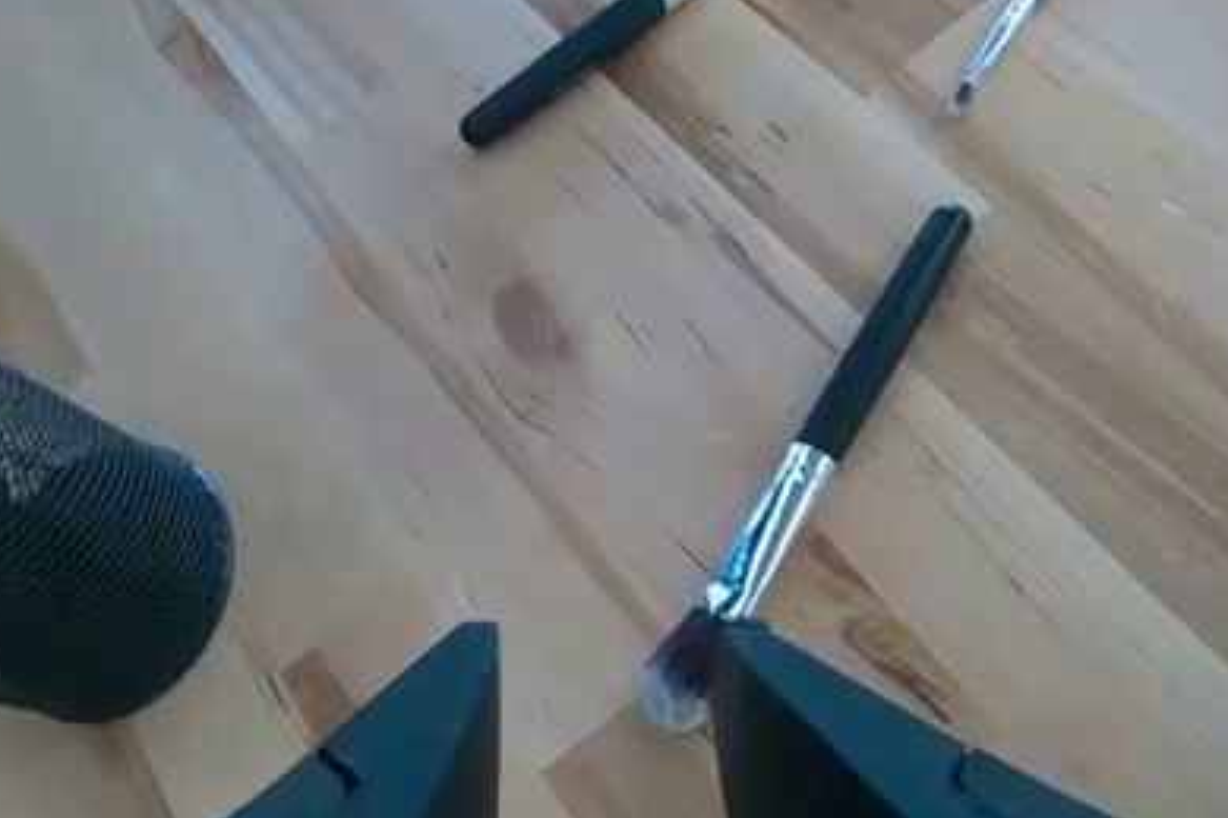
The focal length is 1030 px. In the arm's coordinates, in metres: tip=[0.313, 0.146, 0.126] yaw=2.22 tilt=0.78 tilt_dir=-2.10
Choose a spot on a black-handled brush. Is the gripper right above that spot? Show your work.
Black-handled brush: pixel (822, 456)
Where the gripper would land: (790, 764)
Error right in the image: about 0.015 m
Error up in the image: about 0.069 m
Image right, in the arm's axes = (cos(yaw), sin(yaw)) = (cos(2.22), sin(2.22)) = (-0.605, 0.797)
Image up, in the arm's axes = (-sin(yaw), cos(yaw)) = (-0.797, -0.605)
Move = error right * image right + error up * image up = 0.015 * (-0.605, 0.797) + 0.069 * (-0.797, -0.605) = (-0.064, -0.030) m
New position = tip + move = (0.313, 0.146) + (-0.064, -0.030) = (0.249, 0.116) m
Length of the move = sqrt((-0.064)^2 + (-0.030)^2) = 0.071 m
Lined up (within 0.02 m)? 0.071 >= 0.02, so no
